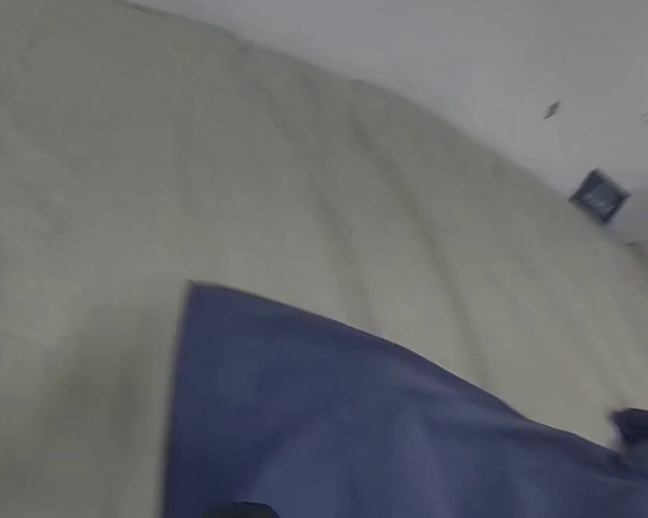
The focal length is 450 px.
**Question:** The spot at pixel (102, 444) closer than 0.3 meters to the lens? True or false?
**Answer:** True.

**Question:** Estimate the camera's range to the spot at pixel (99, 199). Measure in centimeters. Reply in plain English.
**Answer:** The estimated depth of the spot at pixel (99, 199) from the camera is 29.4 centimeters.

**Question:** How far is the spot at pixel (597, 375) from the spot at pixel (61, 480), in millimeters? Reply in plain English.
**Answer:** The segment joining the spot at pixel (597, 375) and the spot at pixel (61, 480) has a length of 575 millimeters.

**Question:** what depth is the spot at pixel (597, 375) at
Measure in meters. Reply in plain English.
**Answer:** Seen from the camera, the spot at pixel (597, 375) lies at a depth of 0.495 meters.

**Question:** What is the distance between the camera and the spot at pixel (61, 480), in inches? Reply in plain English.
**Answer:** The camera sees the spot at pixel (61, 480) at a depth of 6.4 inches.

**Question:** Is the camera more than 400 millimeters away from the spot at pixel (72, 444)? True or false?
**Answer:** False.

